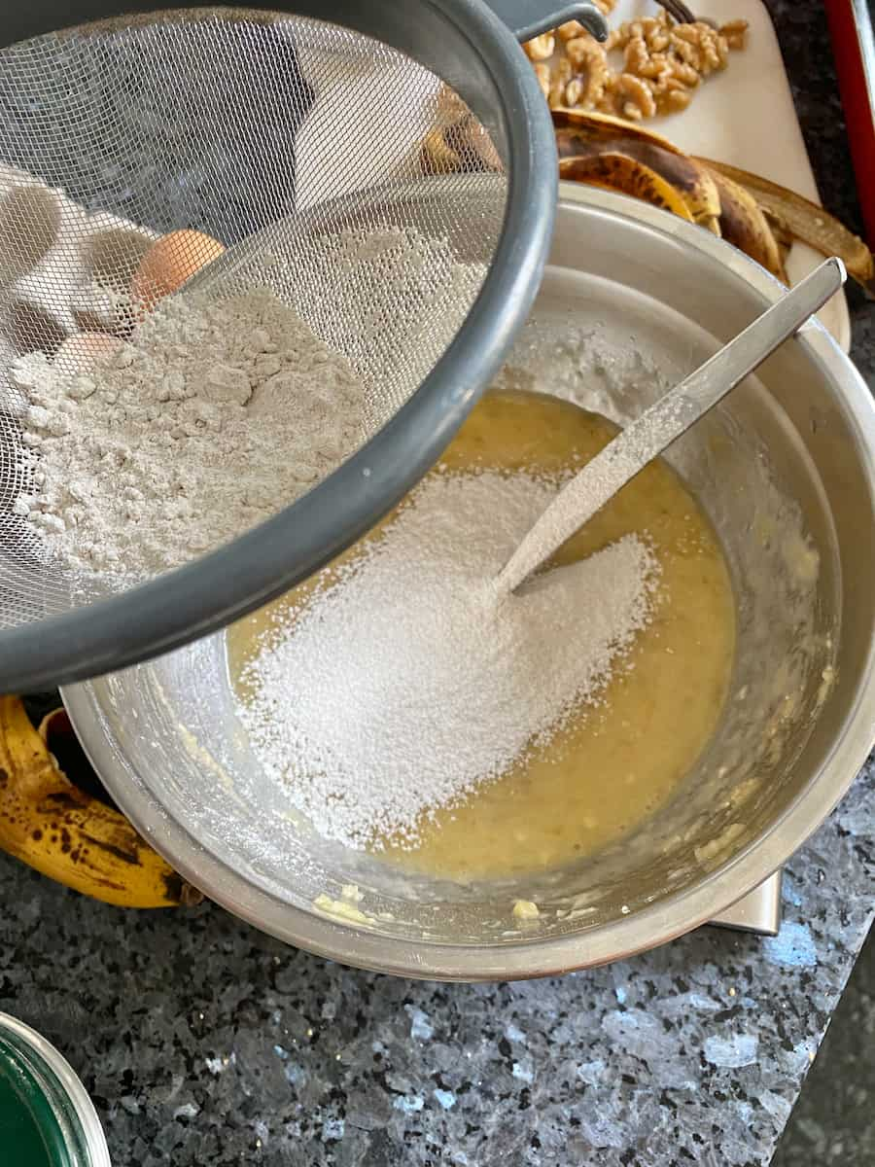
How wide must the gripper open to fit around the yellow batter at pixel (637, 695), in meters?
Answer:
0.178 meters
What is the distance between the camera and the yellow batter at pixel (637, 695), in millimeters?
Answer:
Depth: 549 millimeters.
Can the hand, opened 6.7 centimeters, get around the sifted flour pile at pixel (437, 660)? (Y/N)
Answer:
N.
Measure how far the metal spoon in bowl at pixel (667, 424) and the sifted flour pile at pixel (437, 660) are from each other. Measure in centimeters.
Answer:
Roughly 11.7 centimeters.
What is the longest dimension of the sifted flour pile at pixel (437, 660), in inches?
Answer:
6.1 inches.
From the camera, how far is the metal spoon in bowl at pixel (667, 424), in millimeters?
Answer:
Depth: 510 millimeters.
